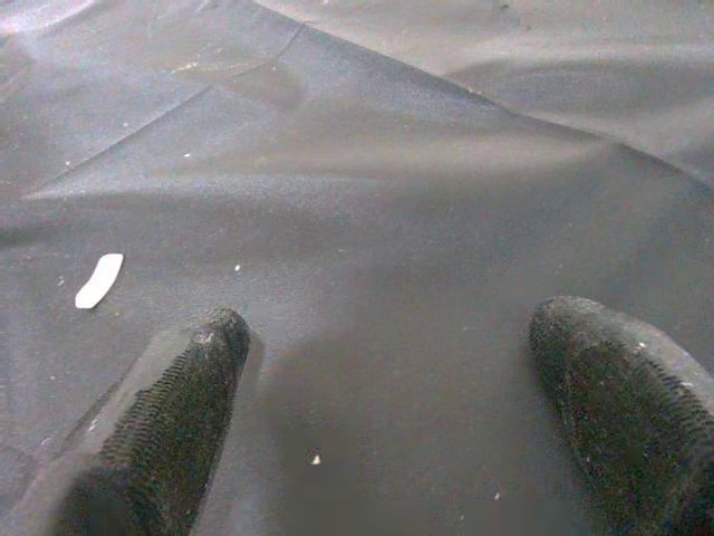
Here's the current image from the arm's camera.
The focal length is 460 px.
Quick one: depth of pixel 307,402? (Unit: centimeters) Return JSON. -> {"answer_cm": 10.5}
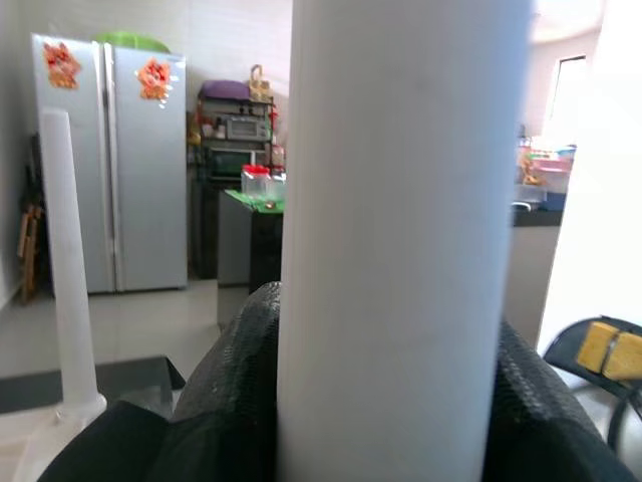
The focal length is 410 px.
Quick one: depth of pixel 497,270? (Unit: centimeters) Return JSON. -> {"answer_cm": 5.8}
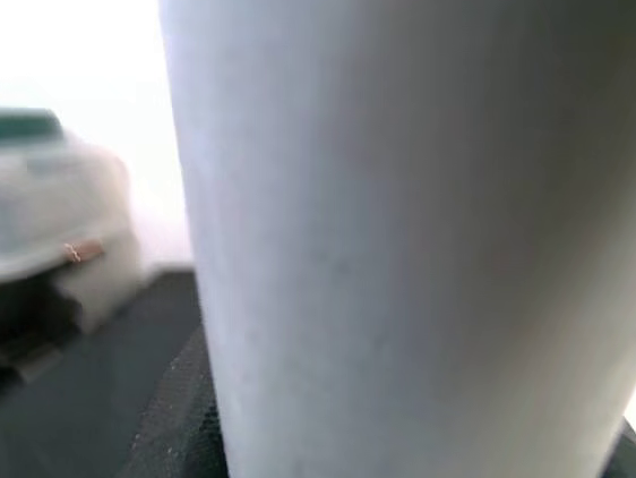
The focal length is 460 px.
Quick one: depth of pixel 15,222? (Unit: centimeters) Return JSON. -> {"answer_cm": 49.1}
